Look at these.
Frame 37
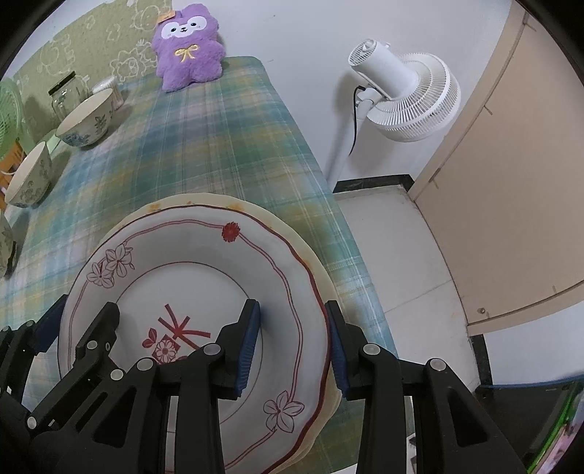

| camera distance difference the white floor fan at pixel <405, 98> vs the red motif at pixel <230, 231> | 25.1 cm |
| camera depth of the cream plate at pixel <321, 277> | 11.7 cm |
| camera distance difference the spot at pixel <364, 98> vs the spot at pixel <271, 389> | 33.9 cm |
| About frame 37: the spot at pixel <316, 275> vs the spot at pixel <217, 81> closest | the spot at pixel <316, 275> |
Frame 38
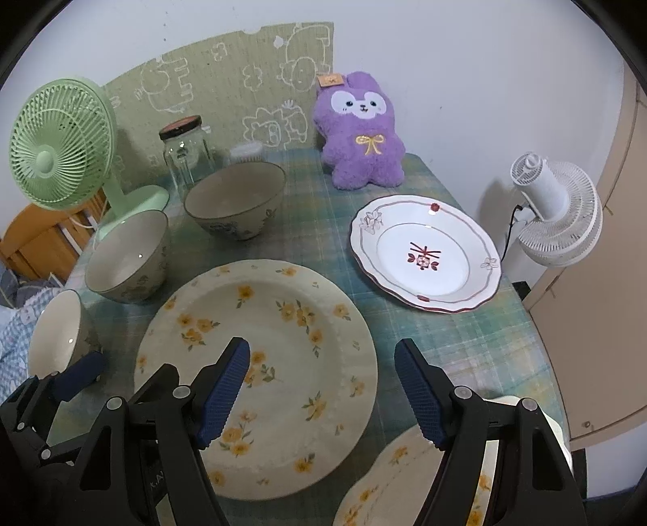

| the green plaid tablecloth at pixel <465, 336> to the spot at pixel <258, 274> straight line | 20.8 cm |
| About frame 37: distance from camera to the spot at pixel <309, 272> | 11.3 cm |
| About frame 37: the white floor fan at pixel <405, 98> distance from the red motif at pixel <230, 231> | 52.0 cm |
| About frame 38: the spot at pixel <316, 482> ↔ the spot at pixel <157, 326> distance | 19.1 cm |
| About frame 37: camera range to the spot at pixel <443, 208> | 93.7 cm |
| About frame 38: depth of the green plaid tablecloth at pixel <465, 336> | 20.9 cm |
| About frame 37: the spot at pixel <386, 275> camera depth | 96.1 cm |
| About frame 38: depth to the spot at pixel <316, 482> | 13.9 cm |
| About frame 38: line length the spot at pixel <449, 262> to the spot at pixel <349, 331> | 15.8 cm |
